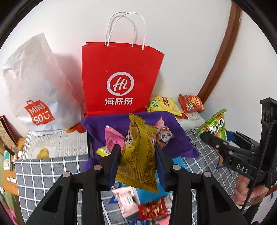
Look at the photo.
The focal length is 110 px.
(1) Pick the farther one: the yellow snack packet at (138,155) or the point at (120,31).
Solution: point at (120,31)
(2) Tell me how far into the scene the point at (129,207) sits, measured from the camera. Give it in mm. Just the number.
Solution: 188
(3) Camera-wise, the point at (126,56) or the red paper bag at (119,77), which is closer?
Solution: point at (126,56)
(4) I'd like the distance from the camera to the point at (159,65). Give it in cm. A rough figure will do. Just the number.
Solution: 29
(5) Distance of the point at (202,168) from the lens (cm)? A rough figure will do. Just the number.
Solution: 31
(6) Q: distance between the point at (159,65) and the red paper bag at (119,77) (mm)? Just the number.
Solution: 127
